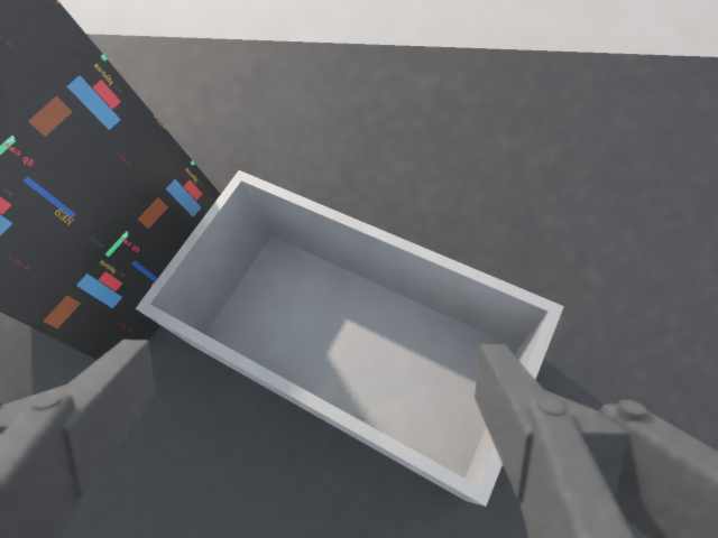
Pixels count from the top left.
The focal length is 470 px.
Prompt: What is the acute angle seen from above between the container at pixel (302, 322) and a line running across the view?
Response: 28 deg.

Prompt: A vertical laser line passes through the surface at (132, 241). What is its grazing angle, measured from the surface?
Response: 16 deg.

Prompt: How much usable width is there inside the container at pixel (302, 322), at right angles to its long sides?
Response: 90 mm.

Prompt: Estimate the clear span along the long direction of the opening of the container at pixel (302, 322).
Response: 191 mm.

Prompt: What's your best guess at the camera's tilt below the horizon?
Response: 65 deg.

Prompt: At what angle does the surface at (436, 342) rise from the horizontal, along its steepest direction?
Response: 0 deg.

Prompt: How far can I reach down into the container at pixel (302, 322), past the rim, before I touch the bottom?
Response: 70 mm.

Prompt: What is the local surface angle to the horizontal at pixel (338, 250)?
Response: 90 deg.

